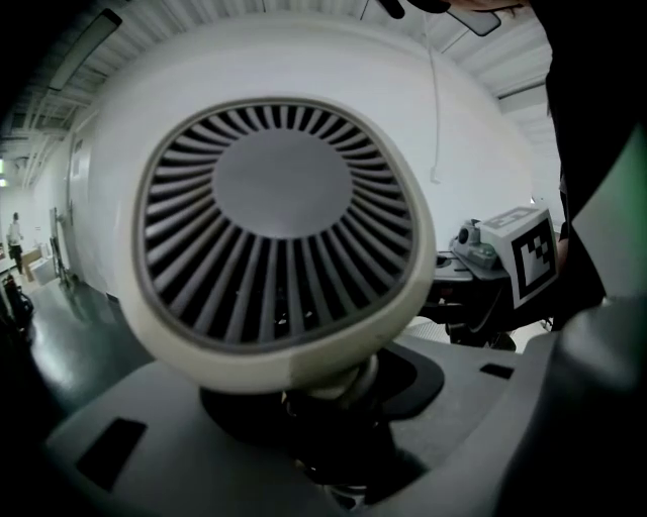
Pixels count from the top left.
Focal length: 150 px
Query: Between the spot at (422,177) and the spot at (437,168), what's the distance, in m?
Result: approximately 0.160 meters
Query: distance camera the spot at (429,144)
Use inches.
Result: approximately 29.7 inches
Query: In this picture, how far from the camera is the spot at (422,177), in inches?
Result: approximately 32.2 inches
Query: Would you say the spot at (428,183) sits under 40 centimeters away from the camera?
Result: no
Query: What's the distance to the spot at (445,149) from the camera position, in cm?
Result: approximately 76.9 centimeters
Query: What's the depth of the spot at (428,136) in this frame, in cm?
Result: approximately 73.8 centimeters
